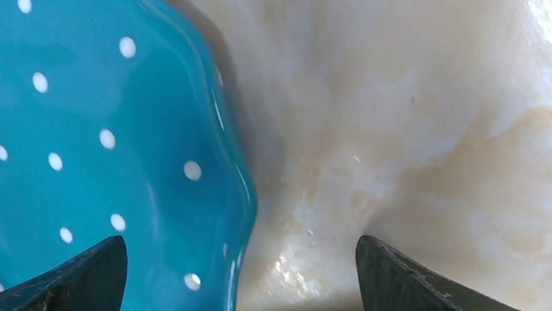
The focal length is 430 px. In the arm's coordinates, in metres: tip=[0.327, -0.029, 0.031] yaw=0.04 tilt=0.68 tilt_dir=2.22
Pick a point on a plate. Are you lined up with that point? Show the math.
Plate: at (54, 127)
Going straight down, the gripper lands at: (242, 245)
Gap right in the image ≈ -0.089 m
Gap up in the image ≈ 0.032 m
Image right, in the arm's axes = (cos(yaw), sin(yaw)) = (cos(0.04), sin(0.04)) = (0.999, 0.040)
Image up, in the arm's axes = (-sin(yaw), cos(yaw)) = (-0.040, 0.999)
Move = gap right × image right + gap up × image up = -0.089 × (0.999, 0.040) + 0.032 × (-0.040, 0.999) = (-0.090, 0.028) m
Target = tip + move = (0.327, -0.029) + (-0.090, 0.028) = (0.237, -0.001) m
Distance to move = √((-0.090)² + 0.028²) = 0.094 m
Lined up (within 0.02 m)? 0.094 ≥ 0.02, so no
